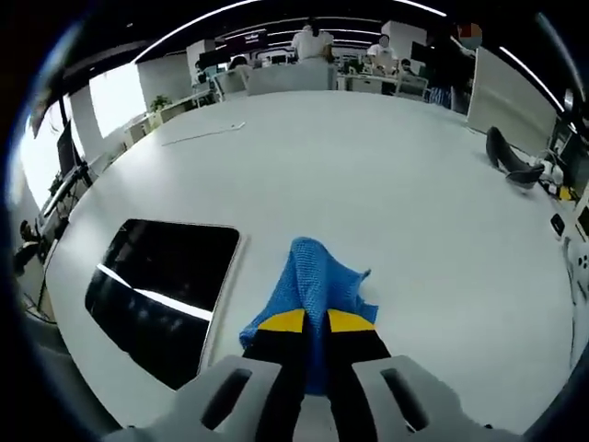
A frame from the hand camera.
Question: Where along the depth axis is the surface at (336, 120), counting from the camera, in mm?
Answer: 414

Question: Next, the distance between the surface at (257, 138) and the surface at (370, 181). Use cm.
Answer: 24.9

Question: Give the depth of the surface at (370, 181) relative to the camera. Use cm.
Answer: 22.8

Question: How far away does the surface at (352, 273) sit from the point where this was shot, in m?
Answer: 0.123

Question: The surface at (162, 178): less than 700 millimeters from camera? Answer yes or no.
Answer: Yes

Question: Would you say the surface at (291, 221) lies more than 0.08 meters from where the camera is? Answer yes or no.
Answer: Yes

